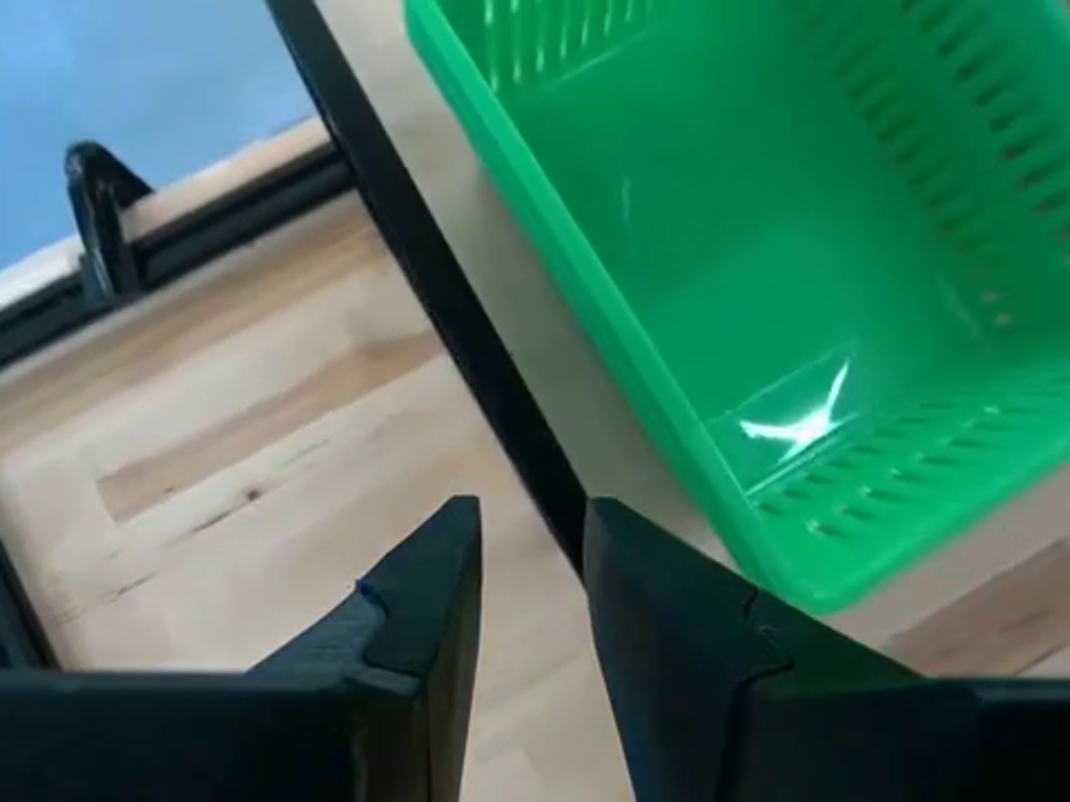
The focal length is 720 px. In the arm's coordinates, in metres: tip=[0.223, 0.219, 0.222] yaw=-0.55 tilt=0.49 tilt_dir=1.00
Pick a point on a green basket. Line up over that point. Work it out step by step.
Green basket: pixel (810, 290)
Spot straight below the gripper: (500, 517)
Gap right in the image ≈ 0.083 m
Gap up in the image ≈ 0.064 m
Image right, in the arm's axes = (cos(yaw), sin(yaw)) = (cos(-0.55), sin(-0.55)) = (0.853, -0.523)
Image up, in the arm's axes = (-sin(yaw), cos(yaw)) = (0.523, 0.853)
Move = gap right × image right + gap up × image up = 0.083 × (0.853, -0.523) + 0.064 × (0.523, 0.853) = (0.104, 0.011) m
New position = tip + move = (0.223, 0.219) + (0.104, 0.011) = (0.327, 0.230) m
Length of the move = √(0.104² + 0.011²) = 0.105 m
Lined up before the move (within 0.02 m)? 0.105 ≥ 0.02, so no
